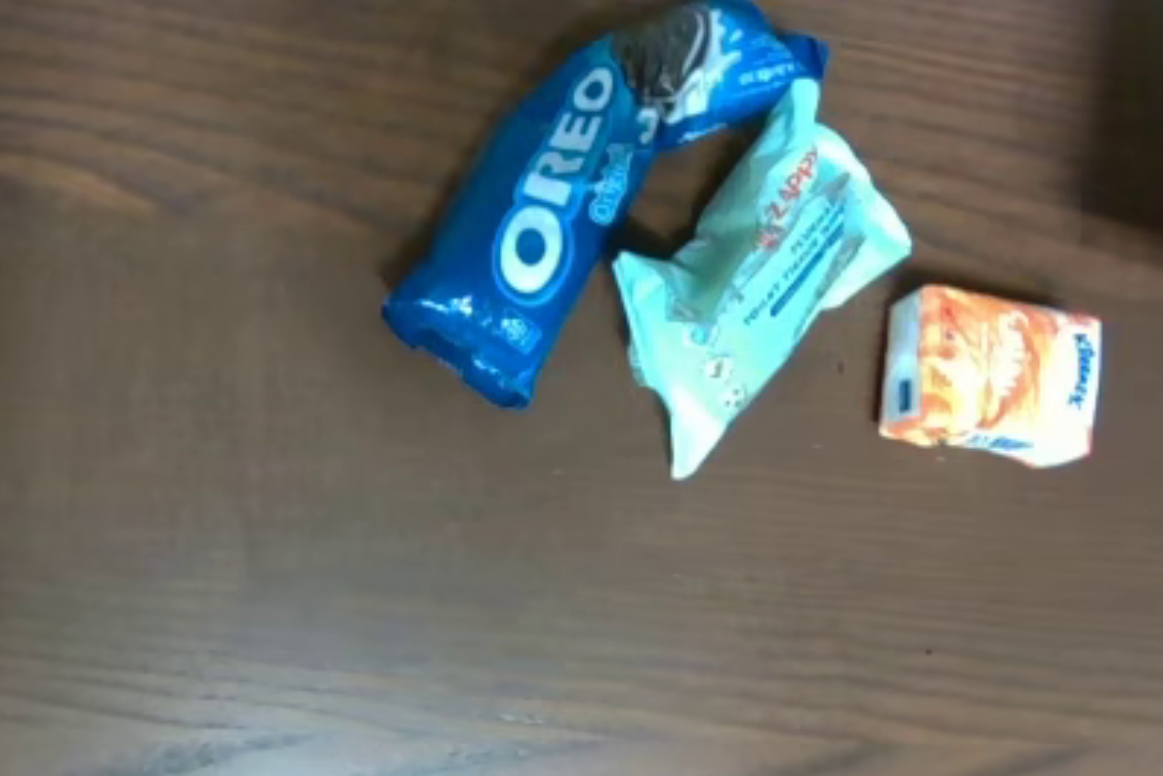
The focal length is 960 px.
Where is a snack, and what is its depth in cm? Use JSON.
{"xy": [991, 364], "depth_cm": 34.5}
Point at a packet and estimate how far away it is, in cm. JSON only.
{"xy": [689, 71], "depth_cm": 31.7}
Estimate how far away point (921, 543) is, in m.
0.37
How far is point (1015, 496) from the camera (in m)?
0.38
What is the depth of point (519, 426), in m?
0.35
